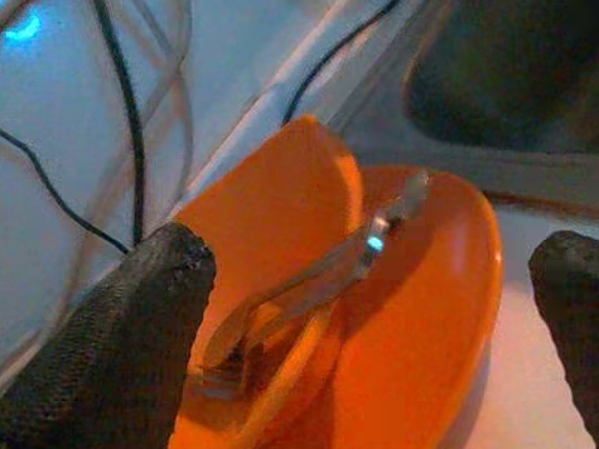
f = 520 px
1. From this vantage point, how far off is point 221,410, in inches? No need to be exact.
10
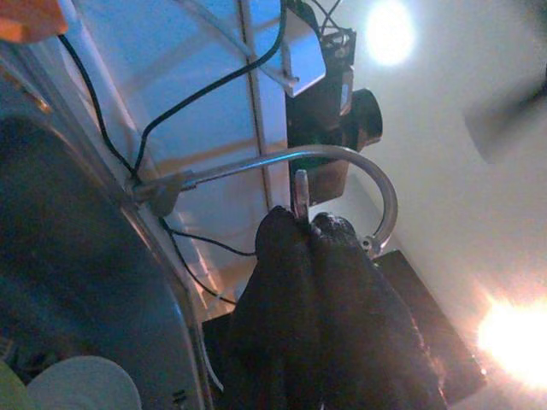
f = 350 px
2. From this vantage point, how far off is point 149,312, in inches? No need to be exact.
21
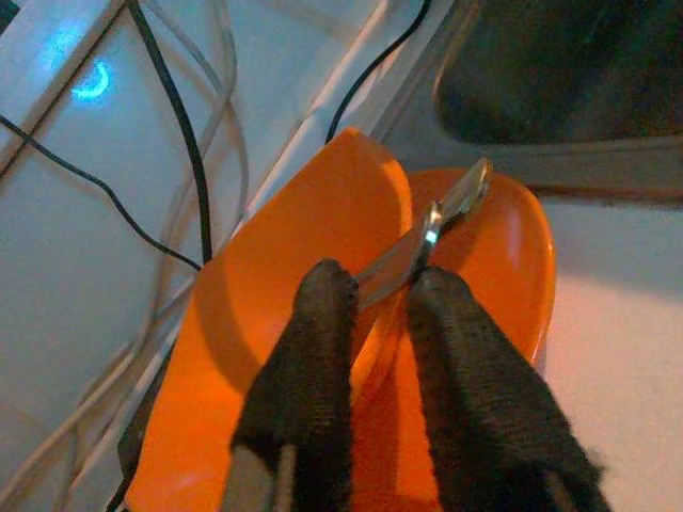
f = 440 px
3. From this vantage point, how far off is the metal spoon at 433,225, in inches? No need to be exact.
4
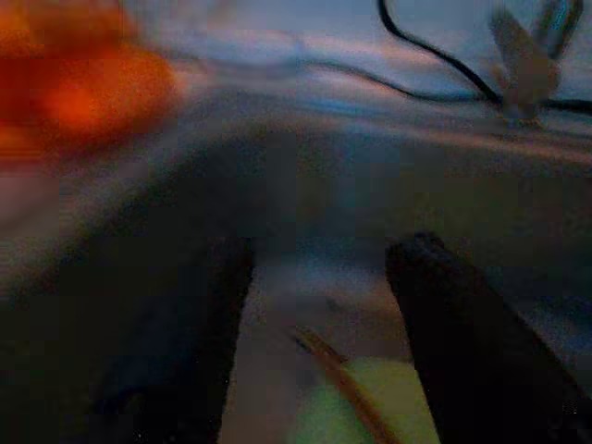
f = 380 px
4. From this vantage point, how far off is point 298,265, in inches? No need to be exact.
13
